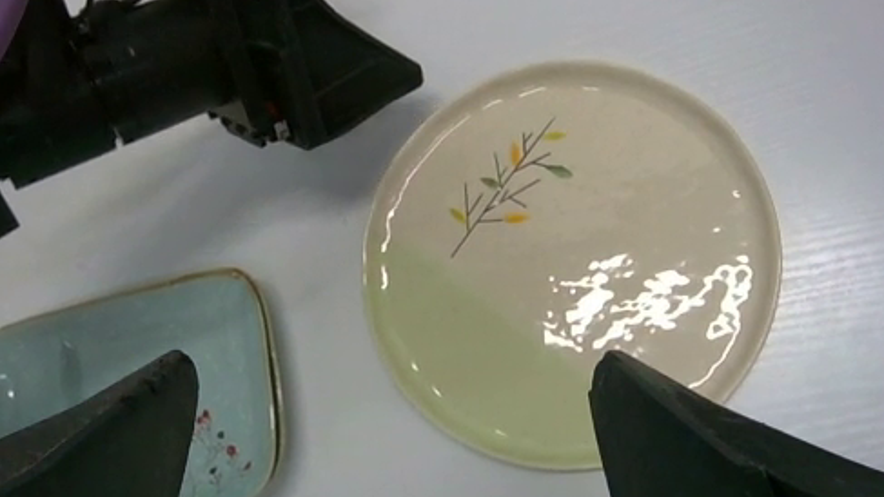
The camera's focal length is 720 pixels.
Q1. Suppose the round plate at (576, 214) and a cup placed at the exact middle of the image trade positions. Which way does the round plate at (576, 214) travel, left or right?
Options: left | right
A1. left

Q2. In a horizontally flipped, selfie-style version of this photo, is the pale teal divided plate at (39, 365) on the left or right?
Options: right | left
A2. right

